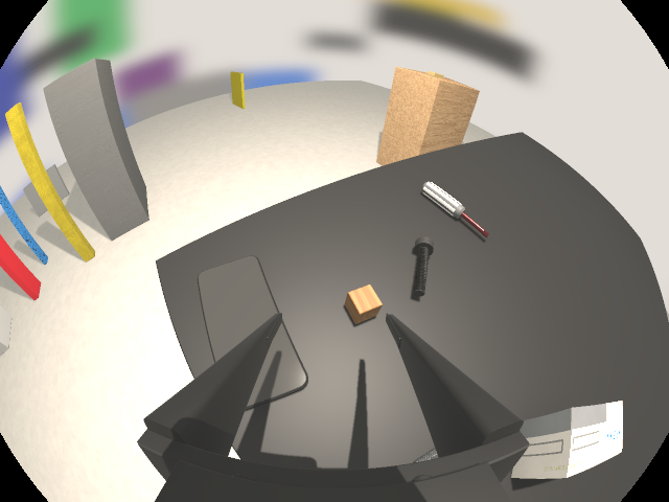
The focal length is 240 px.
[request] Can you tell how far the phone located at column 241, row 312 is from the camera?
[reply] Roughly 7.7 inches from the viewpoint.
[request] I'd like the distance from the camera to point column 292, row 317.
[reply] Roughly 8.1 inches.
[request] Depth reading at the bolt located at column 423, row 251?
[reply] The bolt located at column 423, row 251 sits about 9.9 inches away.
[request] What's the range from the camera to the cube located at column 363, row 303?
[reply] It's roughly 7.7 inches from the lens.
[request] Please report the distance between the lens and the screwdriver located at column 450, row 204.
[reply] Estimated at 12.6 inches.
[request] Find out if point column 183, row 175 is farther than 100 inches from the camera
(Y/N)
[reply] N
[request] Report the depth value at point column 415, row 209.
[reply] I'd say 12.9 inches.
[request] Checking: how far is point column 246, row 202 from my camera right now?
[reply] Approximately 50.4 inches.
